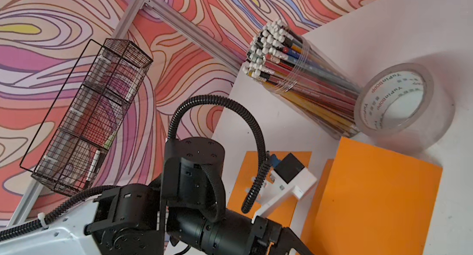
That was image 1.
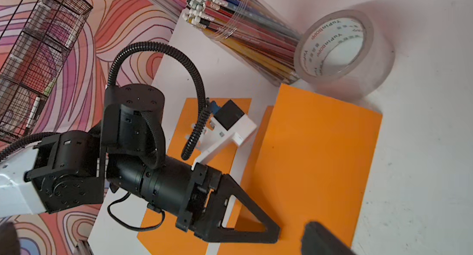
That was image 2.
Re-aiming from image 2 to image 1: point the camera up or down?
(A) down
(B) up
B
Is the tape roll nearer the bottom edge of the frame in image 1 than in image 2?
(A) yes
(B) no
A
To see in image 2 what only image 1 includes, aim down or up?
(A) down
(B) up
B
